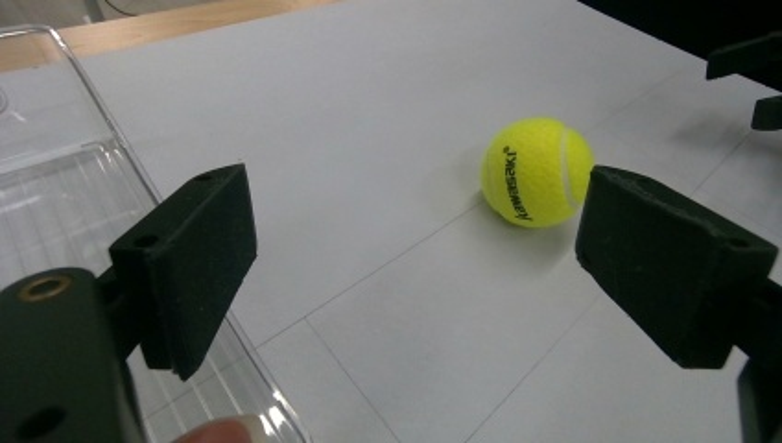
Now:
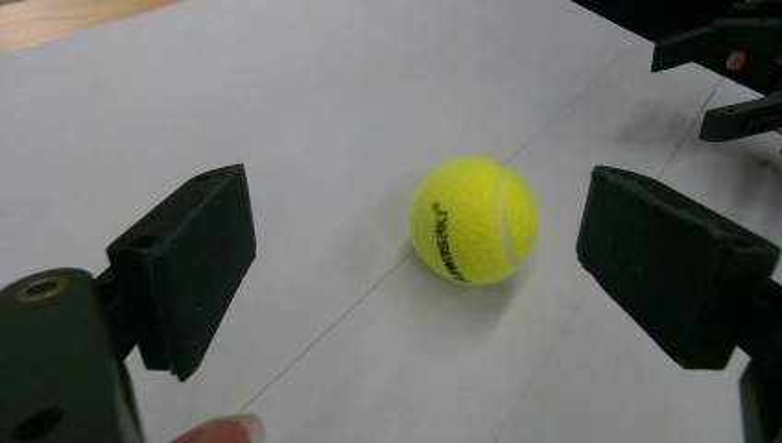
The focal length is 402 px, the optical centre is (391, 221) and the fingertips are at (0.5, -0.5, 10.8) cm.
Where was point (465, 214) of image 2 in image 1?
[531, 153]
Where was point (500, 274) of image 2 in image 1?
[559, 211]
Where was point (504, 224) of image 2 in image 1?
[565, 164]
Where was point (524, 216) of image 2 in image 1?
[582, 160]
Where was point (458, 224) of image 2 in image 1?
[525, 161]
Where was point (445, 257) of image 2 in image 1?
[512, 192]
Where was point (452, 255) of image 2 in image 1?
[518, 189]
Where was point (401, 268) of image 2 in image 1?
[469, 214]
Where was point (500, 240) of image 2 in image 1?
[561, 177]
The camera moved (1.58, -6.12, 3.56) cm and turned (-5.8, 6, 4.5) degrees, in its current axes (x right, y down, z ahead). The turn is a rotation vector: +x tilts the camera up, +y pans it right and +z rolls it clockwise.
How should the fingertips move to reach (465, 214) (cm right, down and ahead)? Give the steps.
Same point in image 1: (531, 153)
Lens distortion: small
Corrected for the turn = (531, 153) rotated by (5.8, -6, -4.5) degrees = (481, 104)
Parallax in y = 104 - 214 = -110 px
Pixels from centre = 104 - 221 = -117 px
Depth = (focal length * move down - pixels from centre * move ahead) / parallax = (402 * (-6.12) - (-117) * 3.56) / (-110) = (-2460.24 - (-416.52)) / (-110) = -2043.72 / (-110) = 18.6 cm
Right of the camera = (x - centre x) * depth / focal length = (465 - 391) * 18.6 / 402 = 3.4 cm
Down from the camera = (y - centre y) * depth / focal length = (214 - 221) * 18.6 / 402 = -0.3 cm
Offset = (right, down, depth) - fingertips = (3.4, -0.3, 18.6) - (0.5, -0.5, 10.8) = (2.9, 0.2, 7.8) cm
Between the fingers? no
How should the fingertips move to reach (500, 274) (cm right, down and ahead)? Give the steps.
Same point in image 1: (559, 211)
Lens distortion: small
Corrected for the turn = (559, 211) rotated by (5.8, -6, -4.5) degrees = (510, 160)
Parallax in y = 160 - 274 = -114 px
Pixels from centre = 160 - 221 = -61 px
Depth = (focal length * move down - pixels from centre * move ahead) / parallax = (402 * (-6.12) - (-61) * 3.56) / (-114) = (-2460.24 - (-217.16)) / (-114) = -2243.08 / (-114) = 19.7 cm
Right of the camera = (x - centre x) * depth / focal length = (500 - 391) * 19.7 / 402 = 5.3 cm
Down from the camera = (y - centre y) * depth / focal length = (274 - 221) * 19.7 / 402 = 2.6 cm
Offset = (right, down, depth) - fingertips = (5.3, 2.6, 19.7) - (0.5, -0.5, 10.8) = (4.8, 3.1, 8.9) cm
Between the fingers? no
